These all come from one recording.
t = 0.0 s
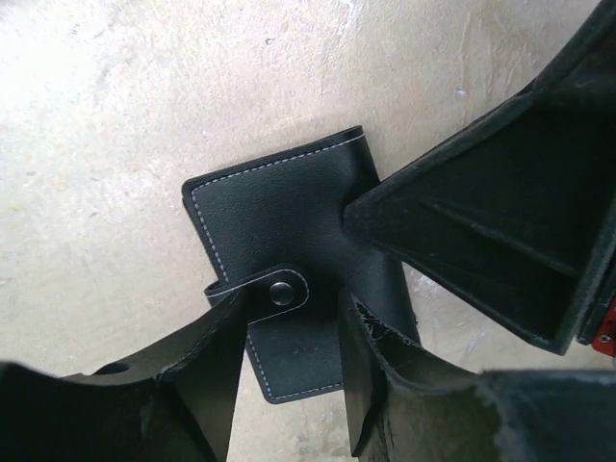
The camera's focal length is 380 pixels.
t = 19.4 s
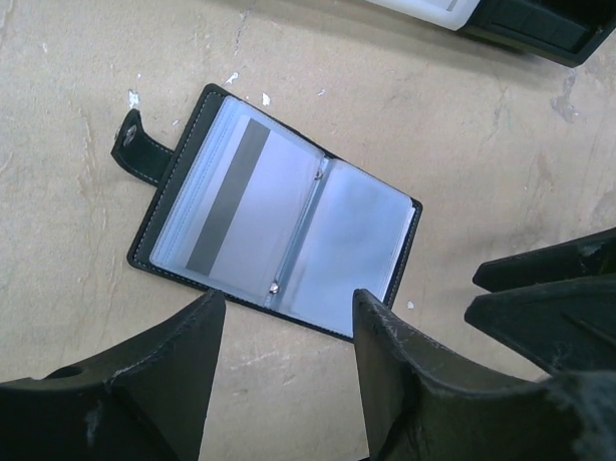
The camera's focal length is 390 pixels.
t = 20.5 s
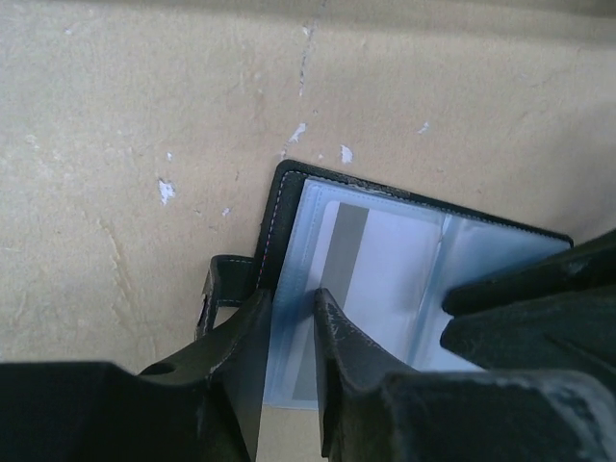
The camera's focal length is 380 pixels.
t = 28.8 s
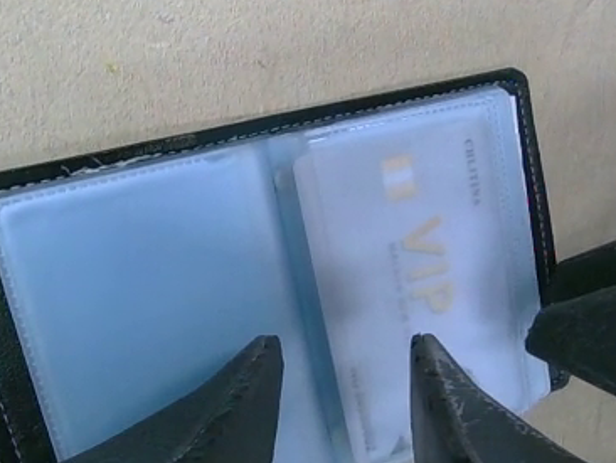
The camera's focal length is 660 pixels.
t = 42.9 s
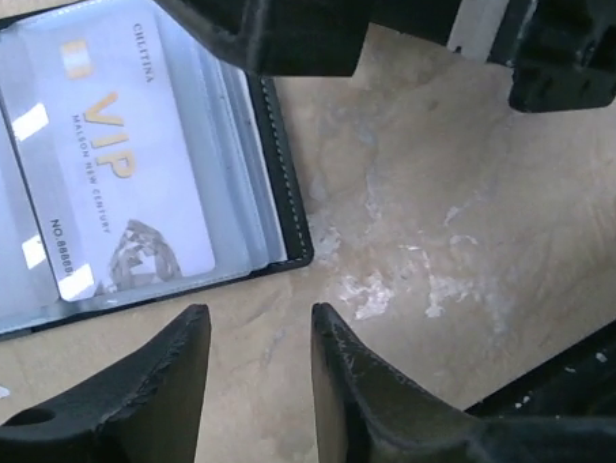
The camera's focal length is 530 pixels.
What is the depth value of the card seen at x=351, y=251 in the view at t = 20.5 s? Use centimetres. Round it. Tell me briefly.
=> 16 centimetres from the camera.
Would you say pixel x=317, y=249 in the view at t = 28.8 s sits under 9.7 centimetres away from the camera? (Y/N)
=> N
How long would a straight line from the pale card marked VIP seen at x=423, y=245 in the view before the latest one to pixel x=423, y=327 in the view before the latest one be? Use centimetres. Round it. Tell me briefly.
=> Close to 2 centimetres.
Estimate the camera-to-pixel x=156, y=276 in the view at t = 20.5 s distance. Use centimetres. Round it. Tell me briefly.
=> Looks like 14 centimetres.
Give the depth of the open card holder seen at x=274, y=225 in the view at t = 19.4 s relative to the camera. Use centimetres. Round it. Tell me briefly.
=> That's 21 centimetres.
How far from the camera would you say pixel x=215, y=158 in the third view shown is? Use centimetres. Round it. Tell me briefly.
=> 14 centimetres from the camera.
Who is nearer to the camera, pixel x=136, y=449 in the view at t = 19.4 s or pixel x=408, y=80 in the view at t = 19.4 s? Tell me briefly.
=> That's pixel x=136, y=449 in the view at t = 19.4 s.
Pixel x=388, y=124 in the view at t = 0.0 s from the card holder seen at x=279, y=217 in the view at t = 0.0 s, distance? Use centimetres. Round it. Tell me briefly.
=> They're about 6 centimetres apart.
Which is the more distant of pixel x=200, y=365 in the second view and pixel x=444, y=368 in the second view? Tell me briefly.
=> It's pixel x=200, y=365 in the second view.
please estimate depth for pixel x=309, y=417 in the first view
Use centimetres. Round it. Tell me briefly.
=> Somewhere near 19 centimetres.
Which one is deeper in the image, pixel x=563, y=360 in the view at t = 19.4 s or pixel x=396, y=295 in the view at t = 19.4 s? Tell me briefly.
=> Pixel x=396, y=295 in the view at t = 19.4 s is more distant.
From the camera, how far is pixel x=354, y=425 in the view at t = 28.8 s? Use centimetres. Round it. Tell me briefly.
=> It's roughly 18 centimetres from the lens.
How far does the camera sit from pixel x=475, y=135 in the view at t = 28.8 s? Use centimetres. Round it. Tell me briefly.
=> 17 centimetres from the camera.
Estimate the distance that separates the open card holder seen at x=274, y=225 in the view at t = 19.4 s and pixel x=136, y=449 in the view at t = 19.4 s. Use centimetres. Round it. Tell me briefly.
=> I get 15 centimetres.
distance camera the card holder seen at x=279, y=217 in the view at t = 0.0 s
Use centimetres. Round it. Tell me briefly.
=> Depth: 15 centimetres.
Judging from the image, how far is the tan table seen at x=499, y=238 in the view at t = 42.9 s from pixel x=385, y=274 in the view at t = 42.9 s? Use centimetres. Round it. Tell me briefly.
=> It comes to 5 centimetres.
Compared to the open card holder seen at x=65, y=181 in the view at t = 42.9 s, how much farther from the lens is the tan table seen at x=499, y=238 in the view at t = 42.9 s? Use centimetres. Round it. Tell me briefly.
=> 3 centimetres more distance.
